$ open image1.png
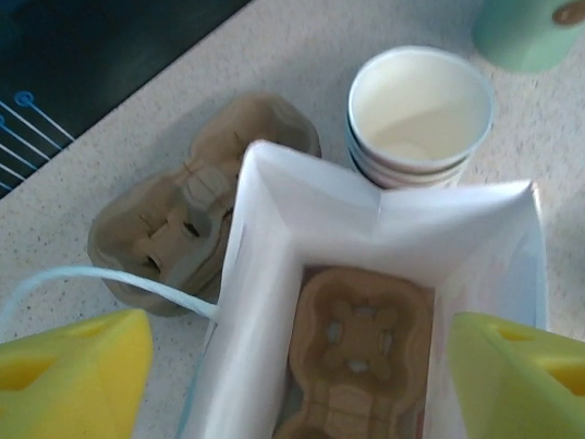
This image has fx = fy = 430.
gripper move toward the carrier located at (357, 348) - Right 0.052 m, down 0.226 m, forward 0.193 m
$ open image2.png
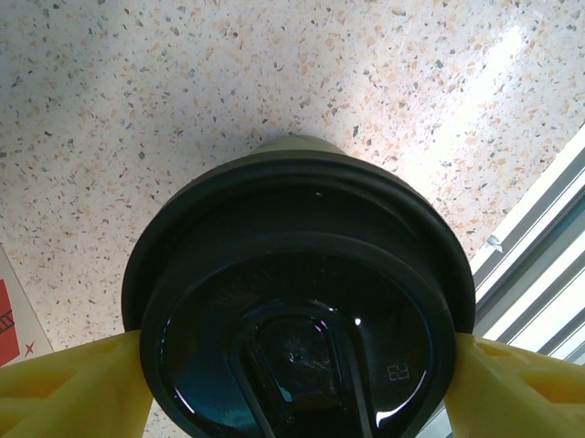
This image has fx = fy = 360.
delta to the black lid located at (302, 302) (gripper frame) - Right 0.001 m, up 0.021 m, back 0.006 m
